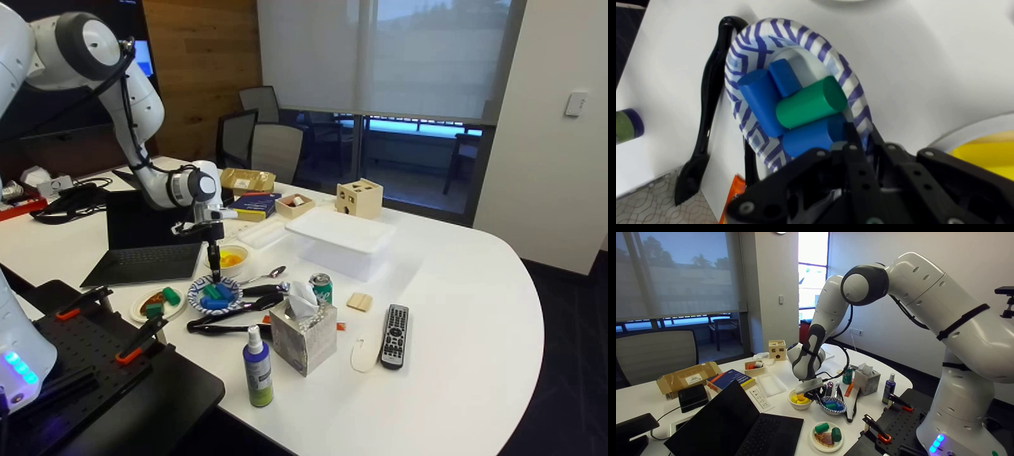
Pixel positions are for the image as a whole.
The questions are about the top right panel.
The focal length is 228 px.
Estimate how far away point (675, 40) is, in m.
0.292
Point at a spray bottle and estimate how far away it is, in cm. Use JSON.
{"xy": [627, 124], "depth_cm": 37.9}
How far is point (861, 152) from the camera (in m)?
0.123
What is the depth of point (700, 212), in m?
0.347
